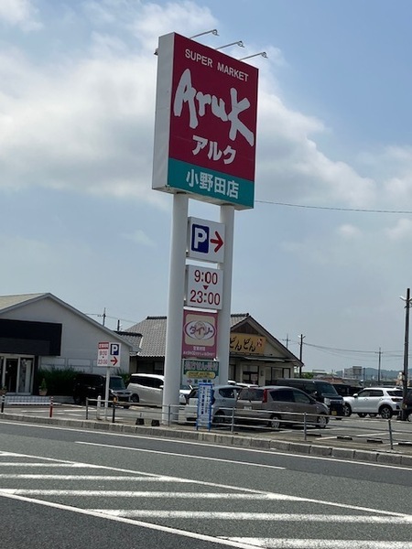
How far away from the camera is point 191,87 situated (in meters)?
27.2

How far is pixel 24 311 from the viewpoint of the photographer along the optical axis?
147 feet

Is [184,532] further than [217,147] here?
No

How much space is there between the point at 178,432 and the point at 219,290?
22.8 ft

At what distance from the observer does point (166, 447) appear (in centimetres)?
1836

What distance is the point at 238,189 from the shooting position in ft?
94.2

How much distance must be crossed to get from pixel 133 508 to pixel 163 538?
1.72 m

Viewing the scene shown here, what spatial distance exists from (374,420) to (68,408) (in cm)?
1392

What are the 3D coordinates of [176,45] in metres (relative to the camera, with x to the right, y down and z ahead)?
(-1.00, -7.72, 26.75)

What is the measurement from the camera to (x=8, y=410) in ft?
107

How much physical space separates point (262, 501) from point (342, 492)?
178 centimetres

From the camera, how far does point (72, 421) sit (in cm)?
2591

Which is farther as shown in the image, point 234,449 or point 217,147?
point 217,147

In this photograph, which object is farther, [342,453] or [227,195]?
[227,195]

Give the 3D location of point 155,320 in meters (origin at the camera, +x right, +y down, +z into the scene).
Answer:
(-3.85, 3.51, 60.25)

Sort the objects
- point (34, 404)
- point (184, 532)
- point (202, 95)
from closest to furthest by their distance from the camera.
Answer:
point (184, 532) → point (202, 95) → point (34, 404)

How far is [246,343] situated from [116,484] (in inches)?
1713

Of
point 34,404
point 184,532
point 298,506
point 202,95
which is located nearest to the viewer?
point 184,532

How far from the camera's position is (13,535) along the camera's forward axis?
773cm

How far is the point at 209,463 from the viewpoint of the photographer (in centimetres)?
1502

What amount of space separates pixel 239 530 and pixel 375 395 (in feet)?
106

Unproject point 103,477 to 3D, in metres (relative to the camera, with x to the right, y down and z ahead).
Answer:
(-1.57, 3.09, 12.10)

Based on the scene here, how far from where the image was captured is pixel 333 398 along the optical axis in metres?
38.9
